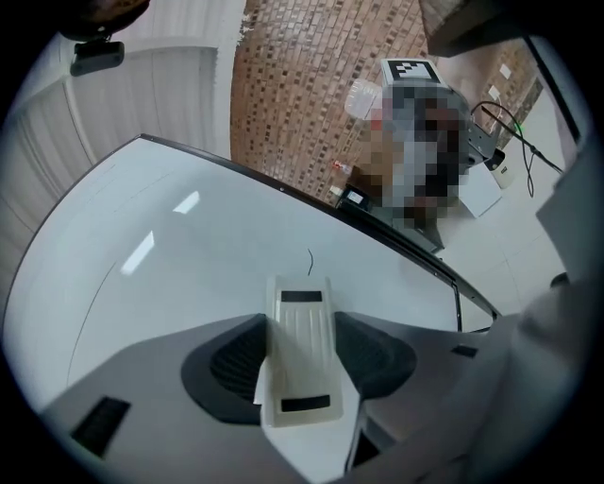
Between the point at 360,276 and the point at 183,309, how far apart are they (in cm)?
20.7

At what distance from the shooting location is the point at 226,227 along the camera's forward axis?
0.17m

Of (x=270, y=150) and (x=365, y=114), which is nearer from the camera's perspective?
(x=365, y=114)

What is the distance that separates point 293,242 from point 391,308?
161 millimetres

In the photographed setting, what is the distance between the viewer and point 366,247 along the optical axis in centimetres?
21.1

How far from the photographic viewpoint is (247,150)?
1567 mm

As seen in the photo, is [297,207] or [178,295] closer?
[178,295]

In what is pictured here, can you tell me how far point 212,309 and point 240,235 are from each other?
8.8 cm

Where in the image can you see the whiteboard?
[142, 285]

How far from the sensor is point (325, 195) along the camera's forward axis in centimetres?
164.5

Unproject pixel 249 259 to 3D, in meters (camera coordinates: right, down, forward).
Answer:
(-0.059, 0.024, 0.155)

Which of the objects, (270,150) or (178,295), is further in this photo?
(270,150)

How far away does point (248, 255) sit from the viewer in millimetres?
157

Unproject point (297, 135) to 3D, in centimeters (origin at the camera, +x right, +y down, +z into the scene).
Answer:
(-4.3, -102.9, 124.3)

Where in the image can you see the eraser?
[300,311]

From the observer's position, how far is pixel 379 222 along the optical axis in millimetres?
232

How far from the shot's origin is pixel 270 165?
163.7 centimetres

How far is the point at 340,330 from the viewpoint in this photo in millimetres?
98

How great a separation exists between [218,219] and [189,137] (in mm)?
2280
